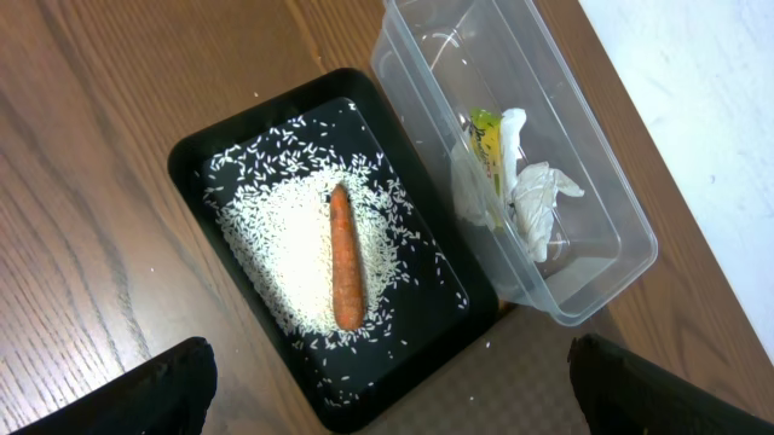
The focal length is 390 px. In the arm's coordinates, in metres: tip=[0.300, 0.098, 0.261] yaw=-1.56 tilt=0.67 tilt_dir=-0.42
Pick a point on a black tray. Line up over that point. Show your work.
Black tray: at (439, 324)
Going straight down, the gripper lands at: (293, 296)
Offset right in the image ≈ 0.142 m
Offset up in the image ≈ -0.029 m
Image right, in the arm's axes = (cos(yaw), sin(yaw)) = (cos(-1.56), sin(-1.56)) = (0.011, -1.000)
Image up, in the arm's axes = (-sin(yaw), cos(yaw)) = (1.000, 0.011)
Move = offset right * image right + offset up * image up = 0.142 * (0.011, -1.000) + (-0.029) * (1.000, 0.011) = (-0.027, -0.142) m
New position = tip + move = (0.300, 0.098) + (-0.027, -0.142) = (0.273, -0.044) m
Length of the move = sqrt((-0.027)^2 + (-0.142)^2) = 0.145 m
Lined up before the move (within 0.02 m)? 0.145 >= 0.02, so no
